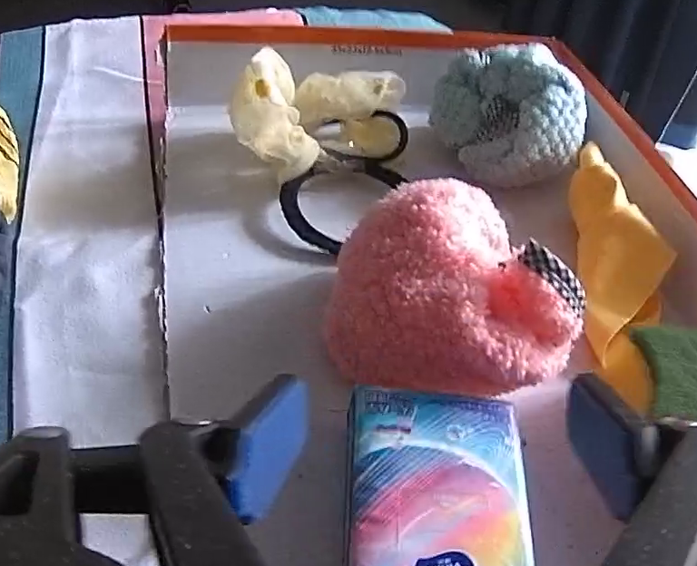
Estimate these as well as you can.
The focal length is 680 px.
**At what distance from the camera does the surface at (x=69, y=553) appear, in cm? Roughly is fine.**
Approx. 7 cm.

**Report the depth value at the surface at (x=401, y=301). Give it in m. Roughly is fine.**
Approx. 0.21 m.

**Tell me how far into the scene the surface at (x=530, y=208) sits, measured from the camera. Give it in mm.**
Approx. 314 mm.

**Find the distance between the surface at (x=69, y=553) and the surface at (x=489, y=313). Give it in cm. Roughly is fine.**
Approx. 15 cm.

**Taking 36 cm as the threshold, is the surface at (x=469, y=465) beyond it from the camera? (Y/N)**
N.

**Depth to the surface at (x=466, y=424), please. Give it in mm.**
Approx. 198 mm.

